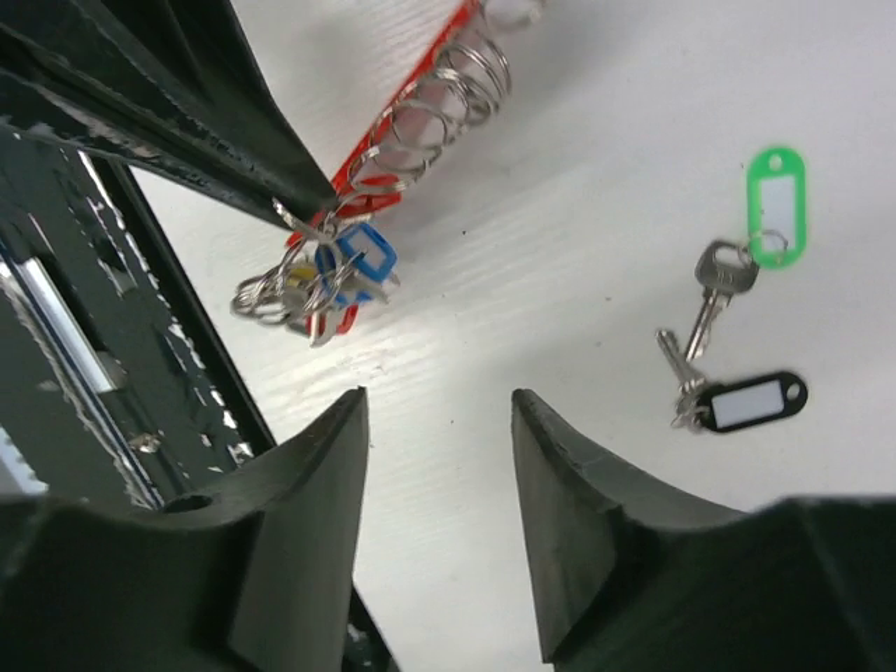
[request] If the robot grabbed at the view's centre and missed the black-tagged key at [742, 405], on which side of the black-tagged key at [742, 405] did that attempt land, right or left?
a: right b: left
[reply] b
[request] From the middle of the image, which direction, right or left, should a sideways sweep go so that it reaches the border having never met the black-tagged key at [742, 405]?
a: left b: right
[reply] a
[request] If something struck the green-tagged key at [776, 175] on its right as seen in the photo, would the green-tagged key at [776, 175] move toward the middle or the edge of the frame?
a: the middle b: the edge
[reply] a
